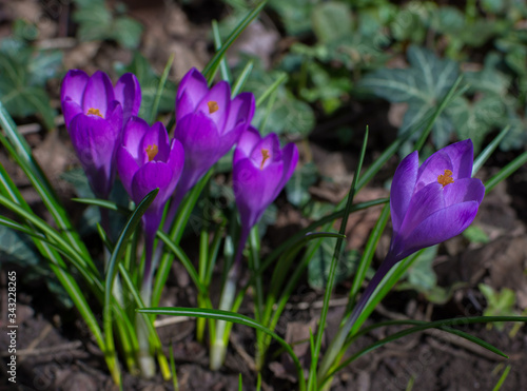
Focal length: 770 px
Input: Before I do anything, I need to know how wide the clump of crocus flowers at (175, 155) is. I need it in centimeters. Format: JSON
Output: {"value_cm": 9.6}
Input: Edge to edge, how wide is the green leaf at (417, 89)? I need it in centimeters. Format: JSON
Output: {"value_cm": 6.0}
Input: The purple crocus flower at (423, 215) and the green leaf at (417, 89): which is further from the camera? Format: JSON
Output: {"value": "green leaf"}
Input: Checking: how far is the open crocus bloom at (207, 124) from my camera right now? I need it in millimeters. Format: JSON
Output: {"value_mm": 313}
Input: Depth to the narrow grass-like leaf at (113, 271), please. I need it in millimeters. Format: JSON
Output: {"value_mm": 327}
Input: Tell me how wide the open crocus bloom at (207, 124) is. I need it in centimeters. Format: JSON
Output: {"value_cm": 2.8}
